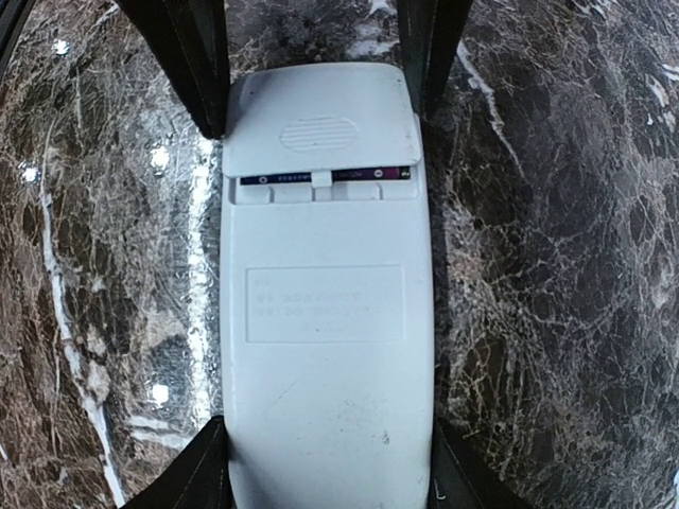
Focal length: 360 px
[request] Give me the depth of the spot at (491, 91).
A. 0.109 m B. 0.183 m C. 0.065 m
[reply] A
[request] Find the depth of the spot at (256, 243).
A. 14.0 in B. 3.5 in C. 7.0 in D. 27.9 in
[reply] B
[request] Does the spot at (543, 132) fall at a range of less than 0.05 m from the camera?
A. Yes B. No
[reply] B
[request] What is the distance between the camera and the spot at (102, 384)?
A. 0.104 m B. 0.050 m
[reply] A
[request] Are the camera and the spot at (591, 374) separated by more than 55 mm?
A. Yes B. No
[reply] A
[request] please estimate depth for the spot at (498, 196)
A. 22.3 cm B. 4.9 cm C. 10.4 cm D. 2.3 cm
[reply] C
